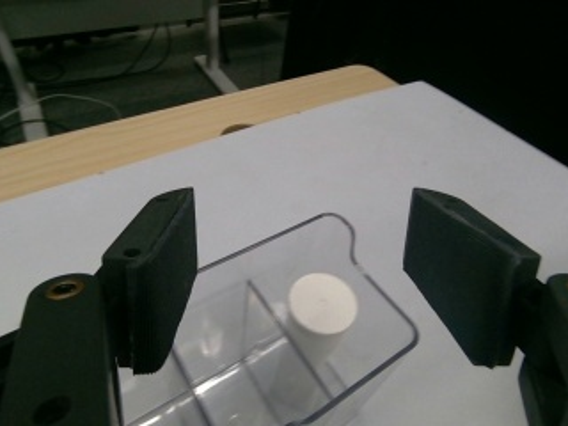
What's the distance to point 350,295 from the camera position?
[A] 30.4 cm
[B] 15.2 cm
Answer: [B] 15.2 cm
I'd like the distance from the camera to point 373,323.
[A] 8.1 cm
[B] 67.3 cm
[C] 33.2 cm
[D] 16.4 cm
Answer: [D] 16.4 cm
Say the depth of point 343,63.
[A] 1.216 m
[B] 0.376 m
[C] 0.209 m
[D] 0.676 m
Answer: [A] 1.216 m
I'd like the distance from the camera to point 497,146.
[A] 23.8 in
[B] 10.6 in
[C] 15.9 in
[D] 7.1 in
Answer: [C] 15.9 in
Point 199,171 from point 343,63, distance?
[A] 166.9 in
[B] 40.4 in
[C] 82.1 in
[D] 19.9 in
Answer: [B] 40.4 in
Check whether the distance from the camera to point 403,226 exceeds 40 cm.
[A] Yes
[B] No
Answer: [B] No
